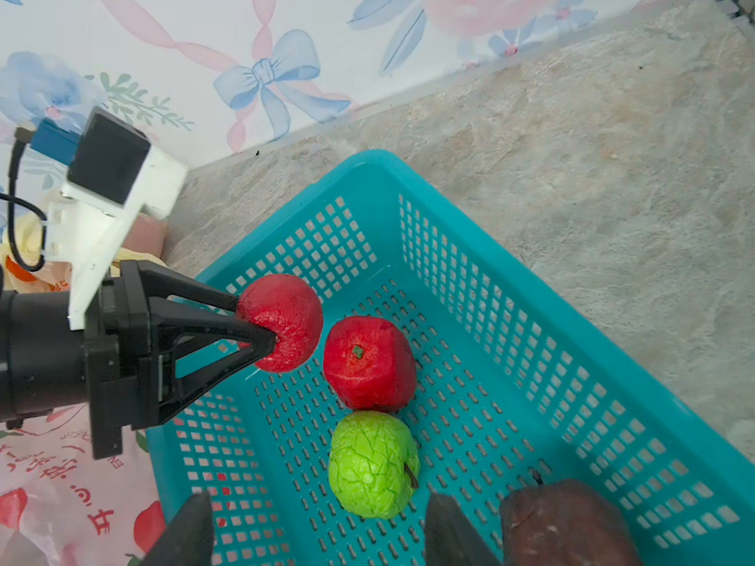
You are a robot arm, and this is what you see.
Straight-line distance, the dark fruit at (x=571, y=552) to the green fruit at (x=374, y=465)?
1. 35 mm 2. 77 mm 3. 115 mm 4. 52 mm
3
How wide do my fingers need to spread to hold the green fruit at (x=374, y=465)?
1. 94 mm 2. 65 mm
2
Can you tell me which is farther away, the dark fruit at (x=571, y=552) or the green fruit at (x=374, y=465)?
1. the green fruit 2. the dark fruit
1
